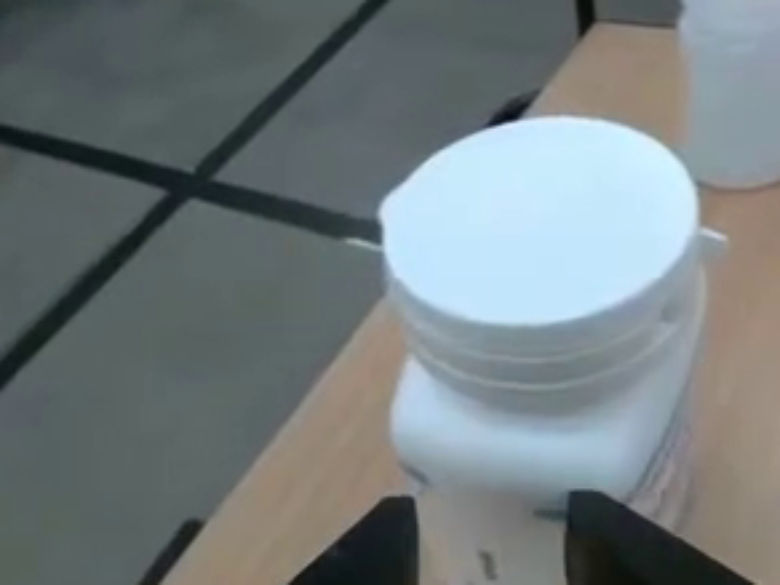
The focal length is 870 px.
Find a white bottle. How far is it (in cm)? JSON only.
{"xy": [546, 244], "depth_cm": 10.3}
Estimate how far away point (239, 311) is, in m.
1.592
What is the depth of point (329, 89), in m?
2.009
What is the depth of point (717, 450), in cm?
17.3
